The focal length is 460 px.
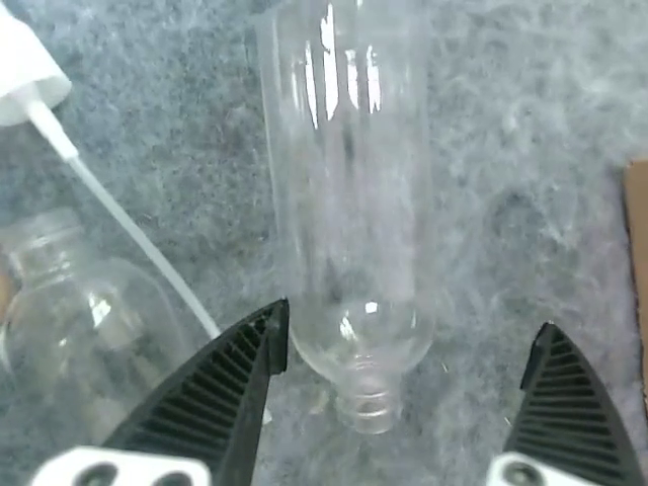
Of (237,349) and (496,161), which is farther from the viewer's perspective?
(496,161)

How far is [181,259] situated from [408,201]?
0.075 m

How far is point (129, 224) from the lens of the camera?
0.141 meters

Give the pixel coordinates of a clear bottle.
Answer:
(344, 203)

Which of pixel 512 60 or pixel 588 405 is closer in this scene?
pixel 588 405

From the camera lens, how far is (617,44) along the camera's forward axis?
6.06 inches

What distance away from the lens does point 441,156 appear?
15.0 centimetres

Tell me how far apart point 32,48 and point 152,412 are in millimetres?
99

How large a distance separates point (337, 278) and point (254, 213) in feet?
0.113

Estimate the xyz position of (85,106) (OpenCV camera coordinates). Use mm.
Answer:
(-74, -41, 136)

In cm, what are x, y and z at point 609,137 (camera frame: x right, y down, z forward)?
(9.4, -3.6, 15.7)

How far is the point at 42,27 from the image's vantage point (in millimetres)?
132

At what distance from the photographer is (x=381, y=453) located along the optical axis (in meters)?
0.161

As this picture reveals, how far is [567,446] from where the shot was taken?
0.081 m

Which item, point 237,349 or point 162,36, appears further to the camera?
point 162,36

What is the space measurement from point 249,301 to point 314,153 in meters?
0.052

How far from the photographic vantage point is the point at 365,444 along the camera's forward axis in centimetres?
16.0

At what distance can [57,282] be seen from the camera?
0.451 feet
